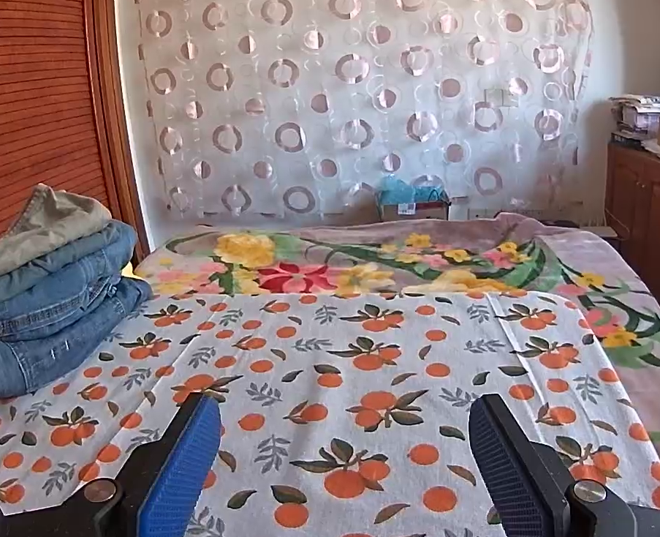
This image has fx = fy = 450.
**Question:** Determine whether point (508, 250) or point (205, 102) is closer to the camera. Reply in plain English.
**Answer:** Point (508, 250) is nearer.

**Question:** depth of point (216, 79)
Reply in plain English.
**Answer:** 2.1m, roughly.

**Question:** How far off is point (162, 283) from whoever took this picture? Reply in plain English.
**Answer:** 1.2m or so.

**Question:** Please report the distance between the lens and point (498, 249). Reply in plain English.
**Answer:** Depth: 1.3m.

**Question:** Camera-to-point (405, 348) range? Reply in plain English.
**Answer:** The camera is 0.4m from point (405, 348).

